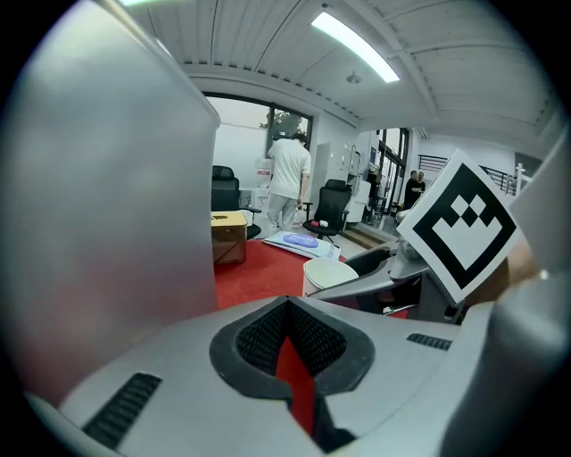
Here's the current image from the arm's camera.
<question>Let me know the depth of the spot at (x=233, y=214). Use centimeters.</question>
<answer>34.9 centimeters.</answer>
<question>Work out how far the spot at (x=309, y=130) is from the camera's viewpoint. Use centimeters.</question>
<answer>252.5 centimeters.</answer>
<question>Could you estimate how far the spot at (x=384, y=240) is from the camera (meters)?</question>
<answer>2.394 meters.</answer>
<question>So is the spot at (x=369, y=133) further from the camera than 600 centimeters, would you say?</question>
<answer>No.</answer>
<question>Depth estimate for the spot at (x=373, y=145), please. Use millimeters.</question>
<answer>3082 millimeters.</answer>
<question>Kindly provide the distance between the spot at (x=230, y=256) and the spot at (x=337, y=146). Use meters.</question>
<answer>2.723 meters.</answer>
